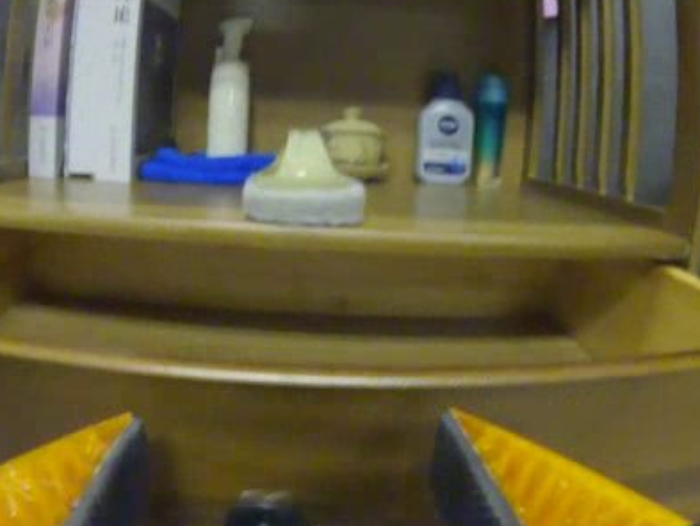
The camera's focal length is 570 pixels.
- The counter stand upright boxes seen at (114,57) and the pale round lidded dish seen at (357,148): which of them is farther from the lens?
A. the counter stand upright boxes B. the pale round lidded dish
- B. the pale round lidded dish
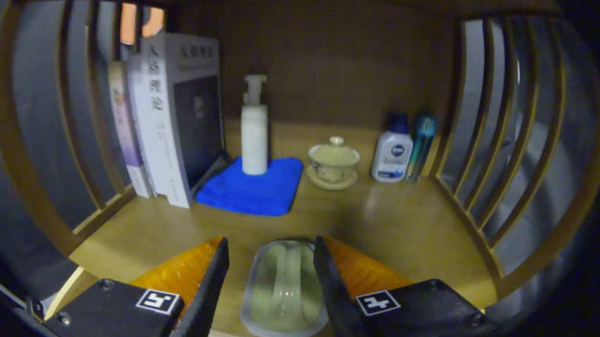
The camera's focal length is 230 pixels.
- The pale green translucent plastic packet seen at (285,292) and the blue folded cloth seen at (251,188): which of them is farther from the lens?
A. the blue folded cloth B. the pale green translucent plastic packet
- A. the blue folded cloth
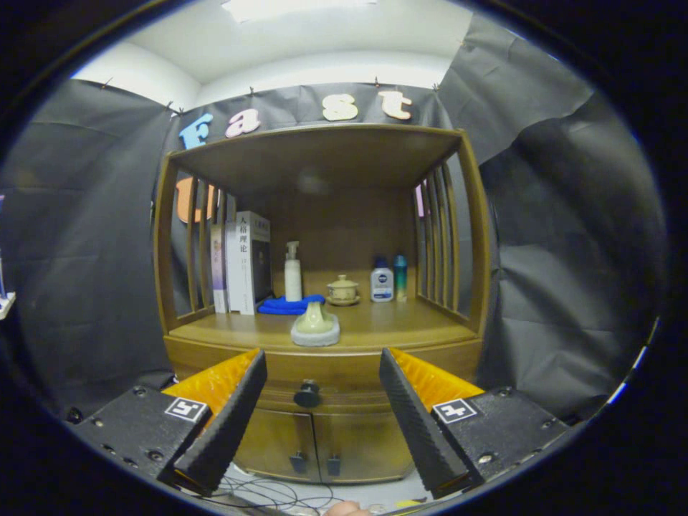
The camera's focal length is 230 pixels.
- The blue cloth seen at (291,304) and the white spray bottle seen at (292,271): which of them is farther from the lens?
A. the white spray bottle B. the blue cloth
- A. the white spray bottle
